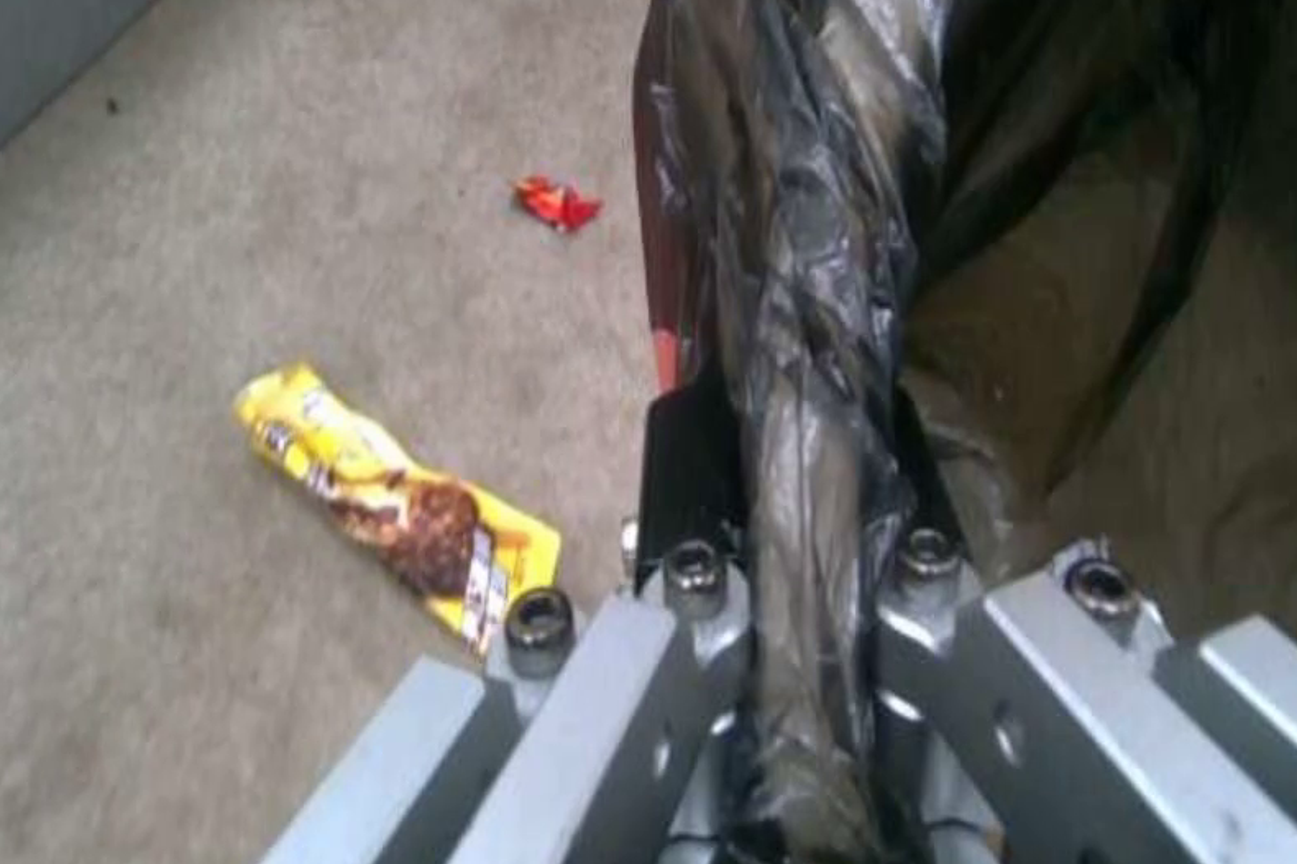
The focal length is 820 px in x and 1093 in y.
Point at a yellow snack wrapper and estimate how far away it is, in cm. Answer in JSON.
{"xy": [398, 506], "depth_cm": 49.0}
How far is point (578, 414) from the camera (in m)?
0.583
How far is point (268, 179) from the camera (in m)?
0.610
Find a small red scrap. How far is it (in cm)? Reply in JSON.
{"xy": [557, 204], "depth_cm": 68.7}
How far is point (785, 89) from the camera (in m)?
0.125
